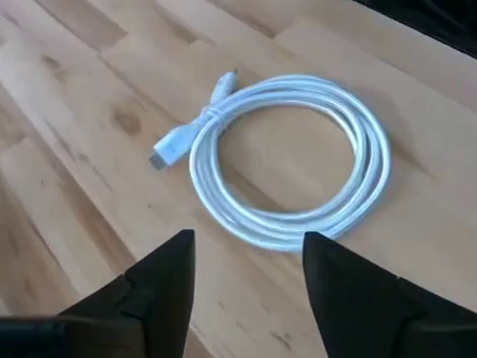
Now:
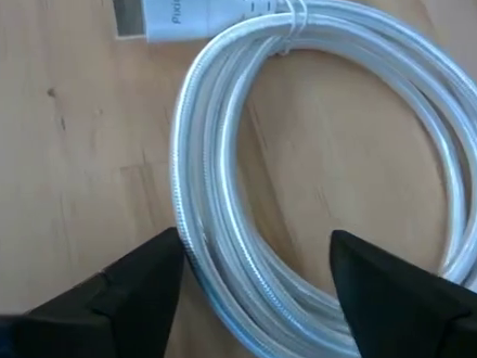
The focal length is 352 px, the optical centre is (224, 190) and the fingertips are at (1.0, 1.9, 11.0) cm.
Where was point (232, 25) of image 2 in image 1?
[195, 139]
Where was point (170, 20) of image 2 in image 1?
[172, 153]
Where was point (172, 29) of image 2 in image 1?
[175, 155]
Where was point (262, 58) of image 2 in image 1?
[216, 140]
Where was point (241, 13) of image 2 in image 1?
[196, 131]
